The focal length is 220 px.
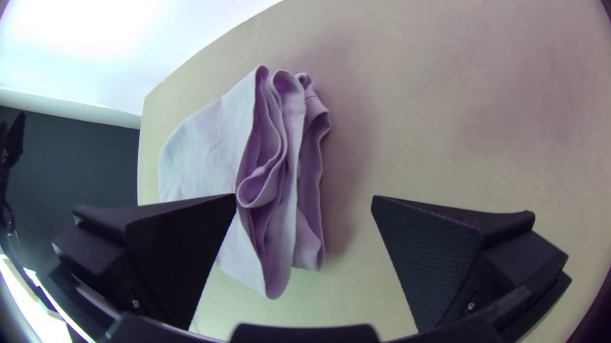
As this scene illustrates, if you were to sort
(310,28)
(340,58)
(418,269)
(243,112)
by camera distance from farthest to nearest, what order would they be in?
(310,28) > (340,58) > (243,112) > (418,269)

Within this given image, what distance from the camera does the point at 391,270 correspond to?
14.4 centimetres

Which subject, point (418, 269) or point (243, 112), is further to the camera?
point (243, 112)

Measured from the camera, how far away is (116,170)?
1.13m

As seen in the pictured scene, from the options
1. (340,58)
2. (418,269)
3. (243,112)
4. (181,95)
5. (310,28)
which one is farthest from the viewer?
(181,95)

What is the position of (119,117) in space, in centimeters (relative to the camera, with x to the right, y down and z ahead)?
(-108.9, -16.0, 93.7)

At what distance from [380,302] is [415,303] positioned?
0.363 ft

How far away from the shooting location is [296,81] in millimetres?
154

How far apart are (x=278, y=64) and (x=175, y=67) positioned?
390mm

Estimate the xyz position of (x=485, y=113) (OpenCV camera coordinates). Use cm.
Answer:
(13.1, -2.3, 11.6)

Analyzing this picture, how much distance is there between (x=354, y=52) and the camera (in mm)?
183

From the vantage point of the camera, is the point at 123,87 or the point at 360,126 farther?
the point at 123,87

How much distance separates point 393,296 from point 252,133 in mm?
176

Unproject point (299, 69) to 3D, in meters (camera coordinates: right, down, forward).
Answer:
(-0.005, -0.078, 0.217)

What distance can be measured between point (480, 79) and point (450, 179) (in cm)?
8.0

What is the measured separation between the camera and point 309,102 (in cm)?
16.6

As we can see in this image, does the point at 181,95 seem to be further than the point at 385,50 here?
Yes

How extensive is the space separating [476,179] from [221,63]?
0.35m

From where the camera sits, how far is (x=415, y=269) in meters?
0.06

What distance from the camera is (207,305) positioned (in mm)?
290

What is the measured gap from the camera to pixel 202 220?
7.3cm

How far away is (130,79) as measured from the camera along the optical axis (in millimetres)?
492

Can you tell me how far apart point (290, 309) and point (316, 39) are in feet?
0.96
